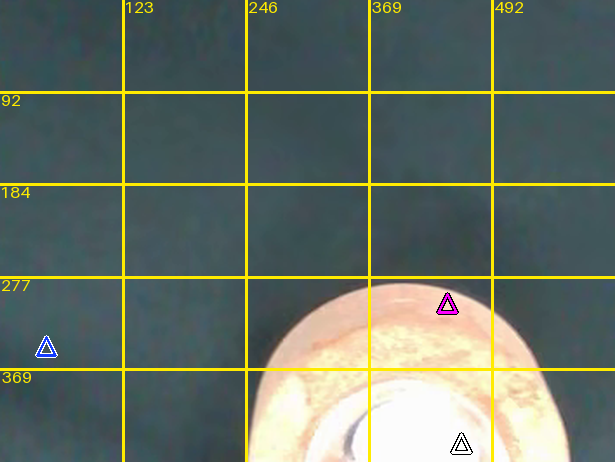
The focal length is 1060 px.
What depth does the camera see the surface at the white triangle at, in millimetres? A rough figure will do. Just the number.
253
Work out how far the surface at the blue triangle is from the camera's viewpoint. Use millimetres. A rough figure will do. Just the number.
289
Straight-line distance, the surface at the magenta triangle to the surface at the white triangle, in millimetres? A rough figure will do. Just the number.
36
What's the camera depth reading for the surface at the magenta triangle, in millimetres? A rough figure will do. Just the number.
270
